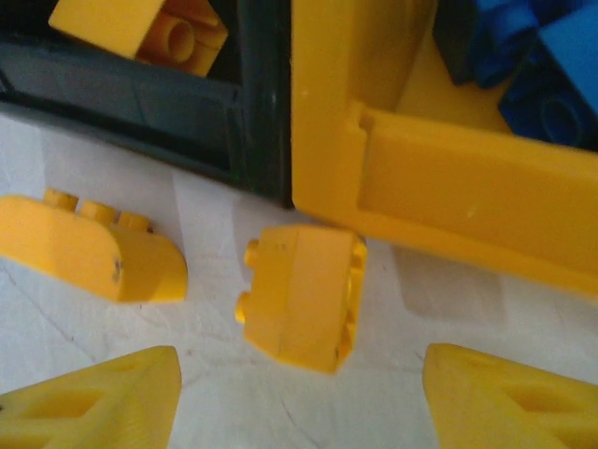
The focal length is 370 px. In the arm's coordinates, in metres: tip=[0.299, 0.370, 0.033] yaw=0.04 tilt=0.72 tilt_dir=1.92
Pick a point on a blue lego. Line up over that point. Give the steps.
Blue lego: pixel (548, 105)
Going straight down, the gripper lands at: (300, 364)
Error right in the picture ≈ 0.061 m
Error up in the picture ≈ 0.059 m
Picture right, in the arm's axes = (cos(yaw), sin(yaw)) = (cos(0.04), sin(0.04)) = (0.999, 0.040)
Picture up, in the arm's axes = (-sin(yaw), cos(yaw)) = (-0.040, 0.999)
Move = error right · picture right + error up · picture up = 0.061 · (0.999, 0.040) + 0.059 · (-0.040, 0.999) = (0.059, 0.061) m
New position = tip + move = (0.299, 0.370) + (0.059, 0.061) = (0.358, 0.431) m
Length of the move = √(0.059² + 0.061²) = 0.085 m
Lined up already (within 0.02 m)? 0.085 ≥ 0.02, so no
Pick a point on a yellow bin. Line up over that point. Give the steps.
Yellow bin: pixel (407, 158)
Going straight down, the gripper lands at: (300, 364)
Error right in the picture ≈ 0.029 m
Error up in the picture ≈ 0.040 m
Picture right, in the arm's axes = (cos(yaw), sin(yaw)) = (cos(0.04), sin(0.04)) = (0.999, 0.040)
Picture up, in the arm's axes = (-sin(yaw), cos(yaw)) = (-0.040, 0.999)
Move = error right · picture right + error up · picture up = 0.029 · (0.999, 0.040) + 0.040 · (-0.040, 0.999) = (0.027, 0.041) m
New position = tip + move = (0.299, 0.370) + (0.027, 0.041) = (0.326, 0.411) m
Length of the move = √(0.027² + 0.041²) = 0.049 m
Lined up already (within 0.02 m)? 0.049 ≥ 0.02, so no
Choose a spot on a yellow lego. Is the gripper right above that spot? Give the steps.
Yellow lego: pixel (300, 311)
Going straight down, the gripper lands at: (300, 364)
Error right in the picture ≈ 0.004 m
Error up in the picture ≈ 0.014 m
Picture right, in the arm's axes = (cos(yaw), sin(yaw)) = (cos(0.04), sin(0.04)) = (0.999, 0.040)
Picture up, in the arm's axes = (-sin(yaw), cos(yaw)) = (-0.040, 0.999)
Move = error right · picture right + error up · picture up = 0.004 · (0.999, 0.040) + 0.014 · (-0.040, 0.999) = (0.003, 0.014) m
New position = tip + move = (0.299, 0.370) + (0.003, 0.014) = (0.302, 0.384) m
Length of the move = √(0.003² + 0.014²) = 0.014 m
Lined up (within 0.02 m)? 0.014 < 0.02, so yes
